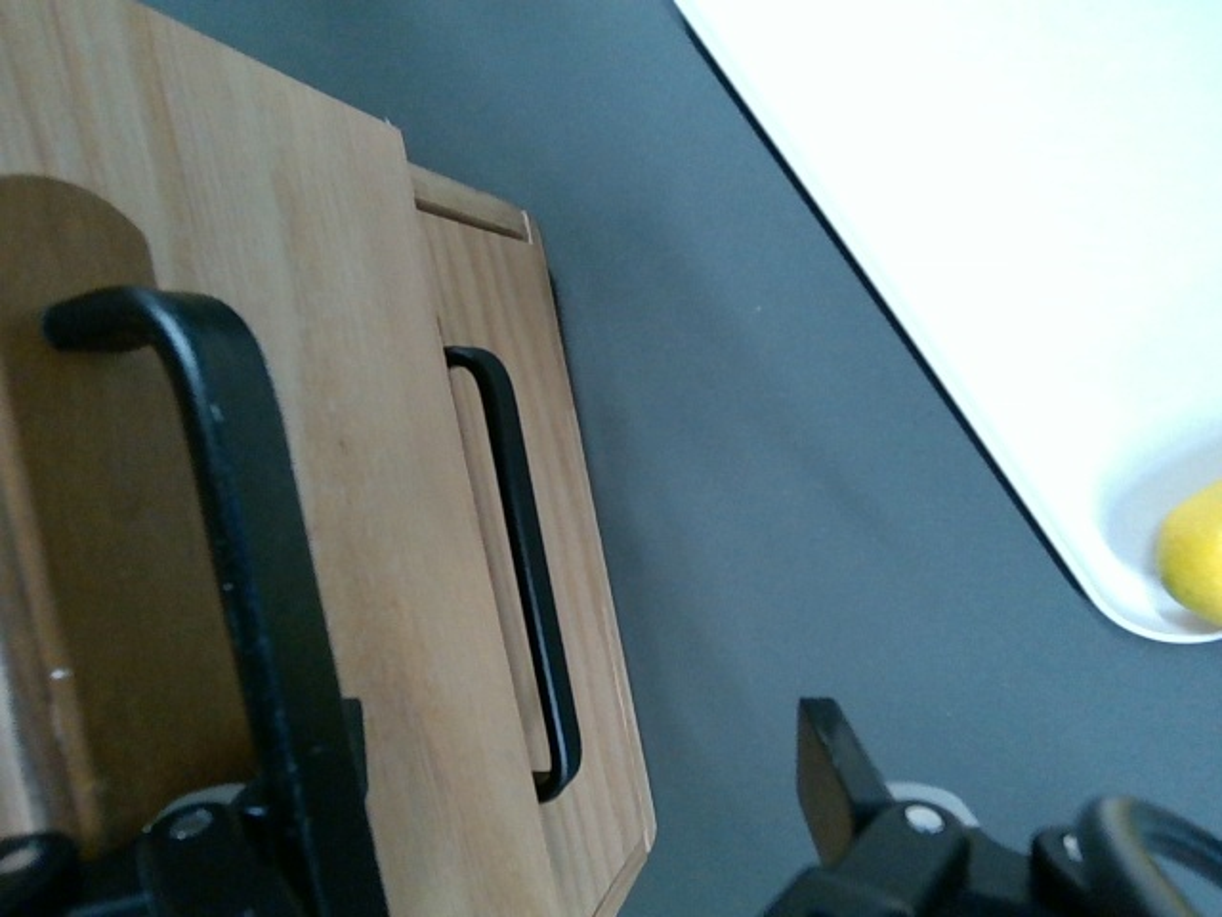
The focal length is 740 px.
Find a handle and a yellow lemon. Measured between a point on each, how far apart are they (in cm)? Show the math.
Handle: at (489, 373), depth ≈ 26.4 cm
Yellow lemon: at (1190, 535), depth ≈ 26.8 cm
Gap across the image ≈ 26.3 cm
Depth gap = 26.8 - 26.4 = 0.4 cm
Total distance = √(gap across the image² + depth gap²) = √(26.3² + 0.4²) = 26.3 cm
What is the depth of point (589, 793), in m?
0.340
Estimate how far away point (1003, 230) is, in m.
0.307
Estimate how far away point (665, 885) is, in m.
0.413
